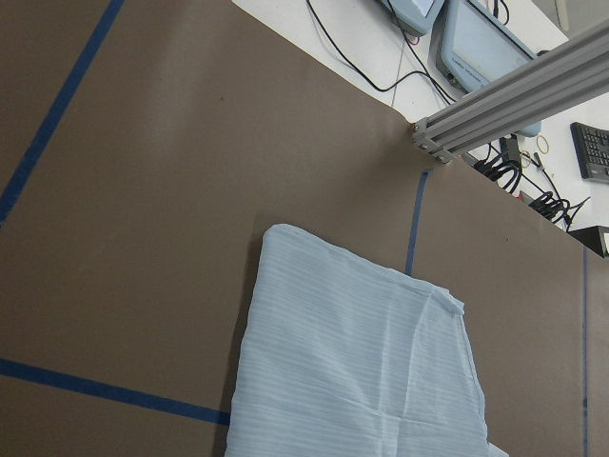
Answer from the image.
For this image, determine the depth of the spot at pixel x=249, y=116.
Maybe 45.8 cm.
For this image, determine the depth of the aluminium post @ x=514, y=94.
Maybe 47.4 cm.
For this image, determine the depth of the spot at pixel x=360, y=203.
Maybe 51.6 cm.
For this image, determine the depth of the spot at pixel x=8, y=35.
Maybe 34.9 cm.
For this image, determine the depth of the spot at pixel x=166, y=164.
Maybe 39.8 cm.
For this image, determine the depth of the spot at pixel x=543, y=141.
Maybe 101.0 cm.
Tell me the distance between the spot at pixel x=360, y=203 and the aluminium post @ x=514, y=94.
Around 20.1 cm.
